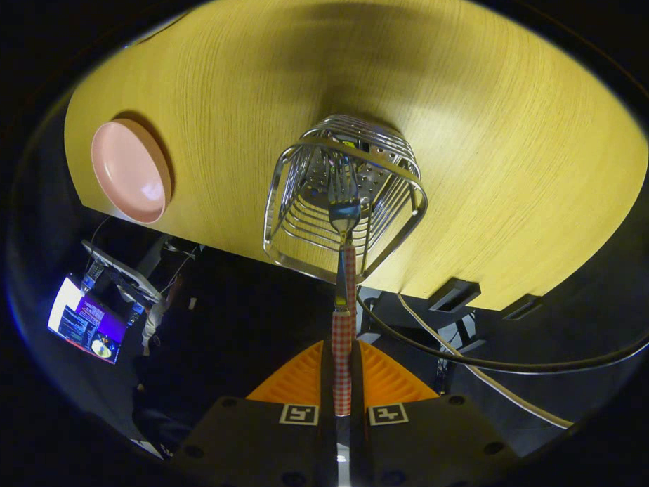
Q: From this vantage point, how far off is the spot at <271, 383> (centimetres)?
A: 8 centimetres.
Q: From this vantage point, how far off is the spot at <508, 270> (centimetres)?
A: 23 centimetres.
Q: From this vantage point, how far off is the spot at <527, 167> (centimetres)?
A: 13 centimetres.
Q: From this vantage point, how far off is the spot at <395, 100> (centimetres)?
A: 14 centimetres.
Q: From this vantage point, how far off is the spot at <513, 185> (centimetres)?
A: 15 centimetres.
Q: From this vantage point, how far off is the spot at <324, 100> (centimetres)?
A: 15 centimetres.
